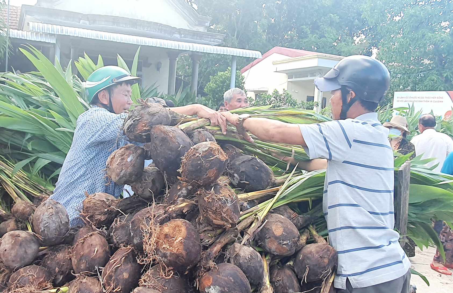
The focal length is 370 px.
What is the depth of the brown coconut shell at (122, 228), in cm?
163.1
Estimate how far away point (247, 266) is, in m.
1.496
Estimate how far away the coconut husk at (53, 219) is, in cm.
172.0
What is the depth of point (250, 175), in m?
1.842
